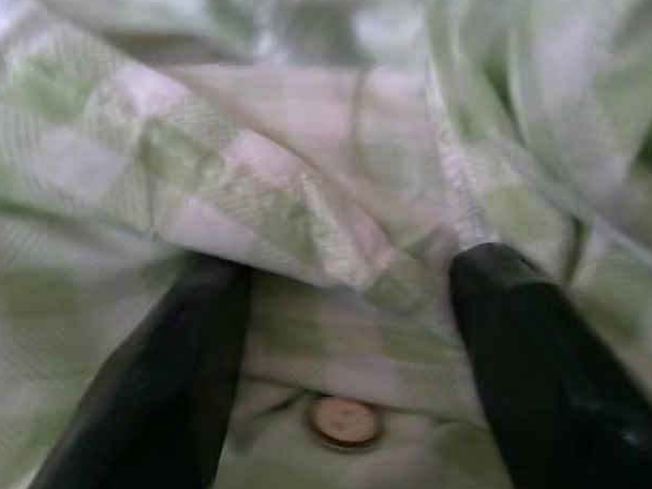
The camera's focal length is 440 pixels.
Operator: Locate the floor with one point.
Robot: floor not visible
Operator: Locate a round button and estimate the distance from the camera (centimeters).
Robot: (344, 420), 8.8 centimetres
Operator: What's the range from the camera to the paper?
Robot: paper not found
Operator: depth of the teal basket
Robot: not in this picture
